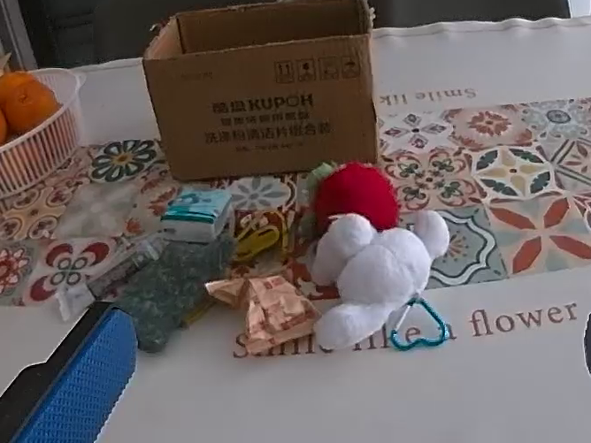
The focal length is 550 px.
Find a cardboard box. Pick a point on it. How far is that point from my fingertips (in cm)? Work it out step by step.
Where the fingertips would meet: pixel (363, 296), depth ≈ 12.9 cm
Cardboard box: pixel (254, 90), depth ≈ 53.5 cm
Ahead = object depth - fingertip depth = 53.5 - 12.9 = 40.6 cm
Right of the fingertips ≈ -10.5 cm
Down from the fingertips ≈ -9.2 cm
Total distance = sqrt(ahead^2 + right^2 + down^2) = sqrt(40.6^2 + (-10.5)^2 + (-9.2)^2) = 42.9 cm
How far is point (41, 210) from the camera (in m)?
0.57
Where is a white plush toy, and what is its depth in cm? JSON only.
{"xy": [377, 273], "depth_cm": 40.1}
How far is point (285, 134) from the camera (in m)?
0.56
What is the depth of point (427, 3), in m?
0.97
